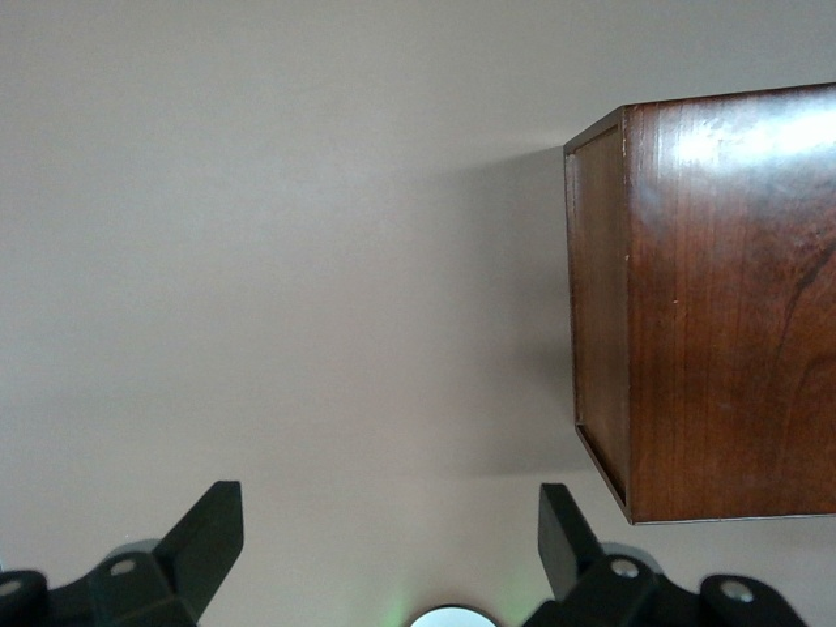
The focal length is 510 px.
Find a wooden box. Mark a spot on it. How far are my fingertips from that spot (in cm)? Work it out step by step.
Where the fingertips would meet: pixel (390, 510), depth ≈ 16.4 cm
Wooden box: pixel (700, 199), depth ≈ 37.8 cm
Forward = object depth - fingertip depth = 37.8 - 16.4 = 21.4 cm
Right of the fingertips ≈ 22.0 cm
Down from the fingertips ≈ -15.3 cm
Total distance = sqrt(forward^2 + right^2 + down^2) = sqrt(21.4^2 + 22.0^2 + (-15.3)^2) = 34.3 cm
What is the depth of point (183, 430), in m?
0.672
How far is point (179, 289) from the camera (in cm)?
63.7
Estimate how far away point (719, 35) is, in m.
0.545
